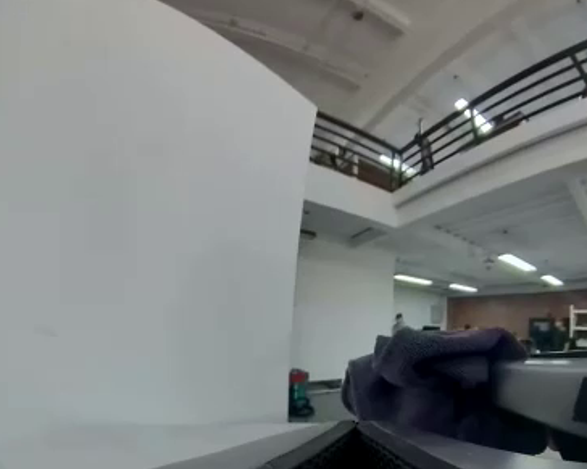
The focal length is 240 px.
For pixel [174, 108] versus pixel [383, 194], the deeper object is pixel [383, 194].
The camera depth at pixel [484, 223] is 2.8 meters.
Judging by eye, pixel [289, 87] is 1.1 meters from the camera.
The distance between the lens and pixel [445, 186] is 2.4 meters.
Pixel [455, 313] lies at roughly 5.0 meters from the camera.
